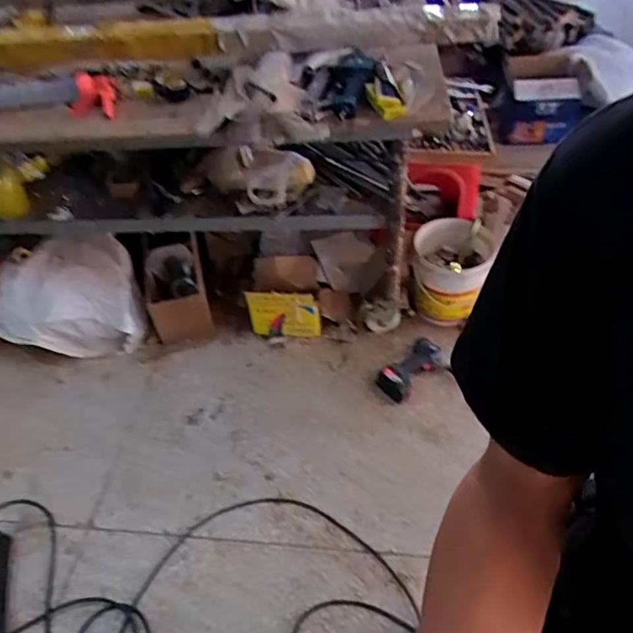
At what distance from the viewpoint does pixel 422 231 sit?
182.5 centimetres

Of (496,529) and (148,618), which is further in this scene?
(148,618)

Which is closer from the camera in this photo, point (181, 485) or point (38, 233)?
point (181, 485)

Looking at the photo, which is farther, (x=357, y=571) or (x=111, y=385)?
(x=111, y=385)

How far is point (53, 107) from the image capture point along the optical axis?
56.51 inches

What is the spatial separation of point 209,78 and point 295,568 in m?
1.438

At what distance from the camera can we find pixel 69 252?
6.053 ft

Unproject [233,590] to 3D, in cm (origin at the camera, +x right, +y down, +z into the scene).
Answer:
(-21.6, 70.8, 136.3)

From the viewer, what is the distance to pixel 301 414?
1.721m

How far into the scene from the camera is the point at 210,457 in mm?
1636

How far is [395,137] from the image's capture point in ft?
4.405

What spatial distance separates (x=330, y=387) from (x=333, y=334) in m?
0.214

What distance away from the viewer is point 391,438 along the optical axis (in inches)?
64.61

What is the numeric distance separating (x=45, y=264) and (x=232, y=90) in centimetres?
95.0

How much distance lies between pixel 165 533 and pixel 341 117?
1.215 meters

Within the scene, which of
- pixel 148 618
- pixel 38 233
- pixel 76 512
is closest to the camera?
pixel 148 618

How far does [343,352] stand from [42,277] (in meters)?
1.076

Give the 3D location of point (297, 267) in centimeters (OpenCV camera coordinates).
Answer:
(-7.4, -18.7, 200.8)

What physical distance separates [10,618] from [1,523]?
0.895 ft

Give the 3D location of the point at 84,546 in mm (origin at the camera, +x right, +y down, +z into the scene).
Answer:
(-649, 642, 1472)

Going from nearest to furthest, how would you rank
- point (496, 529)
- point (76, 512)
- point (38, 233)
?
point (496, 529) < point (76, 512) < point (38, 233)

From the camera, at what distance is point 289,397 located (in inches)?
70.03

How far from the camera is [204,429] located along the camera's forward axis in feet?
5.588
